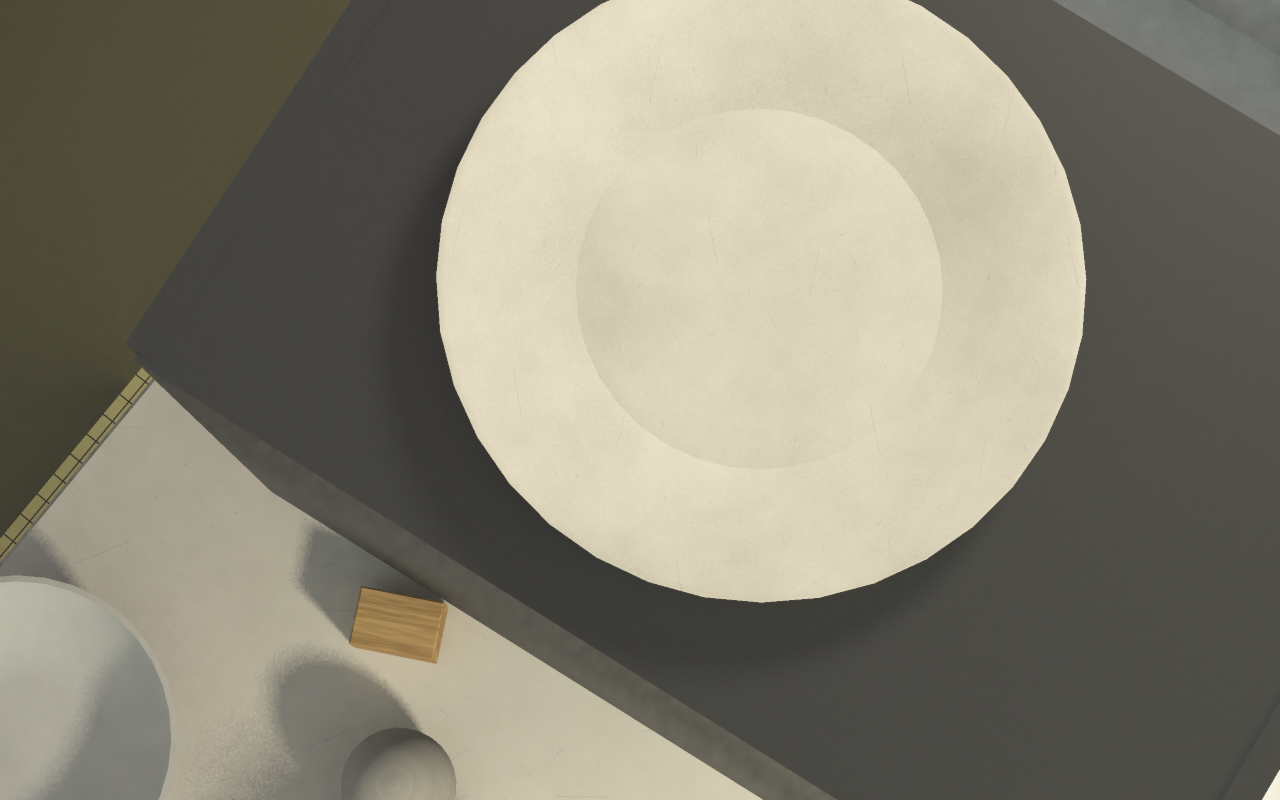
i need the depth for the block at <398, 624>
Its depth is about 1.46 m.
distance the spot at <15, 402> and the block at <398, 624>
Around 0.59 m.
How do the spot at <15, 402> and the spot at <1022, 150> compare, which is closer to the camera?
Pretty sure it's the spot at <1022, 150>.
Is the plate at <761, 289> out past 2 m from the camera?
No.
